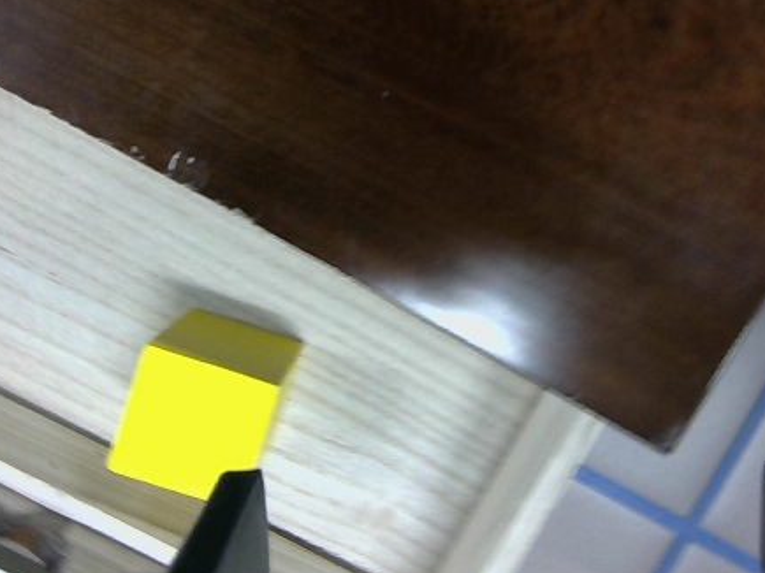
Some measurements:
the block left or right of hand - Left.
